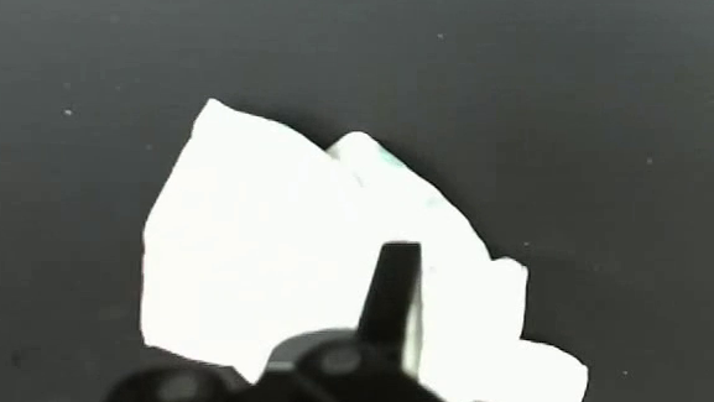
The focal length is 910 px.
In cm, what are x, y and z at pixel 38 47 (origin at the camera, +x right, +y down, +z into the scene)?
(-14.1, -7.0, 43.8)

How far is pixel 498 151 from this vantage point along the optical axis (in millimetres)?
415

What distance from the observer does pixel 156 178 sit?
1.493ft

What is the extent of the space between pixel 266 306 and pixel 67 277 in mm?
106

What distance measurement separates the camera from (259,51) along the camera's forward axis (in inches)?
16.43

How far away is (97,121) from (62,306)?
0.11 meters

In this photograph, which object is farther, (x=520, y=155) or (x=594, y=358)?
(x=594, y=358)

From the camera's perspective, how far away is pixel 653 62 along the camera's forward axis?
383 millimetres

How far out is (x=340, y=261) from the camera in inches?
17.28

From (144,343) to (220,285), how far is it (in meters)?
0.07

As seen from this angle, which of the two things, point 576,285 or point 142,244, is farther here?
point 142,244

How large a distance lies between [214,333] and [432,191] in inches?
5.46

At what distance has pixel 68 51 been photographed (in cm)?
43.6

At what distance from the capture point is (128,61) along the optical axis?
43.2 cm

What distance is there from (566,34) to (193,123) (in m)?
0.18

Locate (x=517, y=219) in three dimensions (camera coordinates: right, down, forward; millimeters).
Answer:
(77, 9, 428)

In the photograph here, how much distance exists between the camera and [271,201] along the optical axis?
43.2 centimetres

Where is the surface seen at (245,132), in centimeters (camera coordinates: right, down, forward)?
(-4.7, -3.0, 40.9)

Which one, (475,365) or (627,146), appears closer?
(627,146)

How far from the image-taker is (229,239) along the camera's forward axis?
1.476 ft

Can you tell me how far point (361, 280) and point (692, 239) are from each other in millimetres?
159

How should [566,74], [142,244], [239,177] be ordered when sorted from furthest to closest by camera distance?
[142,244] > [239,177] > [566,74]

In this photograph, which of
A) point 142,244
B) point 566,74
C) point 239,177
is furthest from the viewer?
point 142,244
